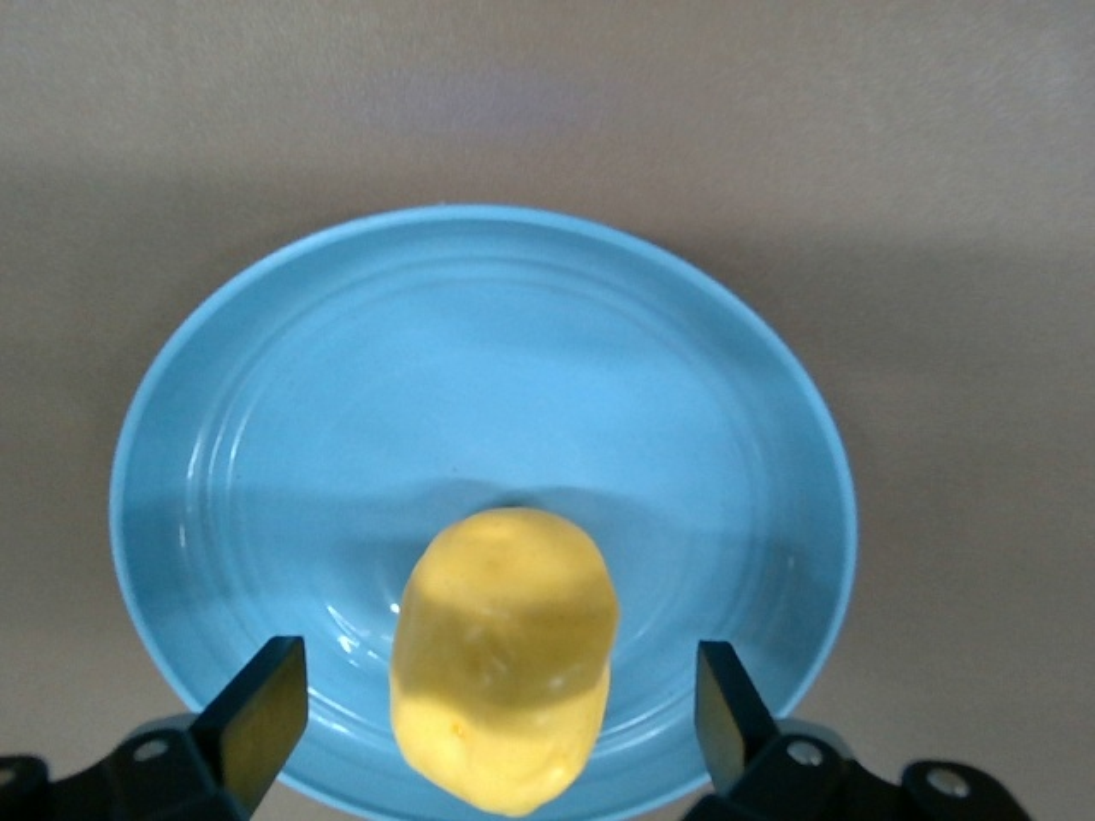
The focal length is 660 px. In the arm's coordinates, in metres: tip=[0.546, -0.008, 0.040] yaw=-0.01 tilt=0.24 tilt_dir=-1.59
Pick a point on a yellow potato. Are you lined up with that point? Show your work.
Yellow potato: at (510, 608)
Going straight down, the gripper lands at: (508, 654)
Gap right in the picture ≈ 0.001 m
Gap up in the picture ≈ 0.014 m
Picture right, in the arm's axes = (cos(yaw), sin(yaw)) = (cos(-0.01), sin(-0.01)) = (1.000, -0.010)
Picture up, in the arm's axes = (-sin(yaw), cos(yaw)) = (0.010, 1.000)
Move = gap right × picture right + gap up × picture up = 0.001 × (1.000, -0.010) + 0.014 × (0.010, 1.000) = (0.001, 0.014) m
Goal = tip + move = (0.546, -0.008) + (0.001, 0.014) = (0.547, 0.006) m
Length of the move = √(0.001² + 0.014²) = 0.014 m
Lined up (within 0.02 m)? 0.014 < 0.02, so yes
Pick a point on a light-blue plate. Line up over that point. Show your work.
Light-blue plate: at (416, 368)
Going straight down, the gripper lands at: (508, 654)
Gap right in the picture ≈ -0.025 m
Gap up in the picture ≈ 0.064 m
Picture right, in the arm's axes = (cos(yaw), sin(yaw)) = (cos(-0.01), sin(-0.01)) = (1.000, -0.010)
Picture up, in the arm's axes = (-sin(yaw), cos(yaw)) = (0.010, 1.000)
Move = gap right × picture right + gap up × picture up = -0.025 × (1.000, -0.010) + 0.064 × (0.010, 1.000) = (-0.024, 0.064) m
Goal = tip + move = (0.546, -0.008) + (-0.024, 0.064) = (0.522, 0.056) m
Length of the move = √((-0.024)² + 0.064²) = 0.068 m
Lined up already (within 0.02 m)? 0.068 ≥ 0.02, so no
